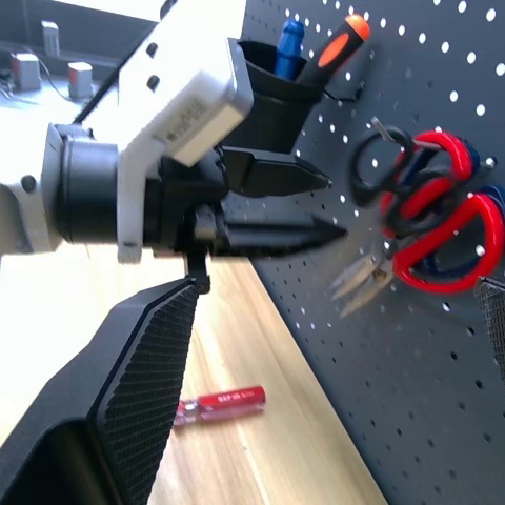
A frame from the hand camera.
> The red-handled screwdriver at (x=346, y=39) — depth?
Depth: 0.291m.
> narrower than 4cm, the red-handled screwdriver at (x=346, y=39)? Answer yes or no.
Yes.
